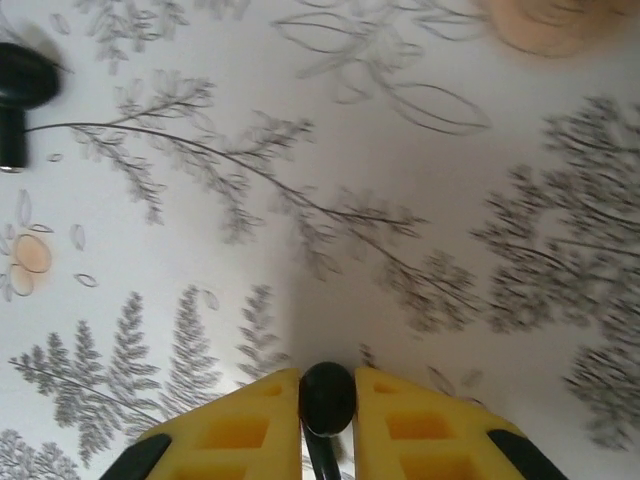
[request] What's the z-distance of the point at (603,404) from the camera? Use cm.
[reply] 8.2
[request] is the point at (441,259) closer than 10 cm to the camera
Return a boolean.
[reply] true
[request] Can you estimate how far the point at (603,404) is from the point at (121,47)? Use cm.
[reply] 13.8
